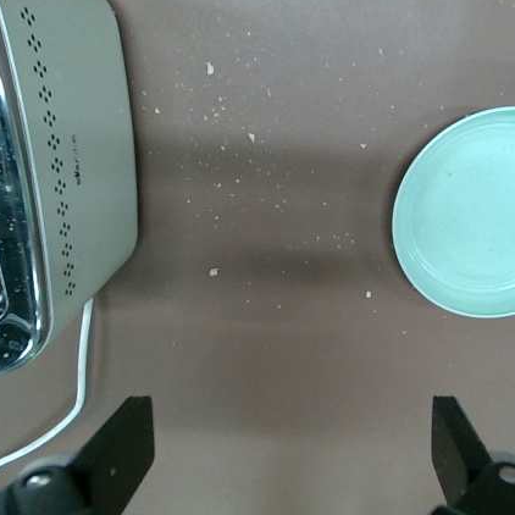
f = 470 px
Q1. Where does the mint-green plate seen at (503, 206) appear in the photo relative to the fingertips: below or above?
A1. above

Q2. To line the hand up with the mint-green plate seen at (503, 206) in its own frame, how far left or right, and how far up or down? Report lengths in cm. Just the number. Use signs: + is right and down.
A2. [17.7, -5.7]

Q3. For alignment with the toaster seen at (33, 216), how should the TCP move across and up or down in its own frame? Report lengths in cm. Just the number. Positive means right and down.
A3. [-14.5, -6.0]

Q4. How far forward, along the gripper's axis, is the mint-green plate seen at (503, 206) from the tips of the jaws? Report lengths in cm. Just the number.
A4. 28.3

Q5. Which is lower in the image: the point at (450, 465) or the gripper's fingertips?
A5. the point at (450, 465)

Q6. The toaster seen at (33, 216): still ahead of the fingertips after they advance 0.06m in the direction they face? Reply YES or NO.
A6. YES

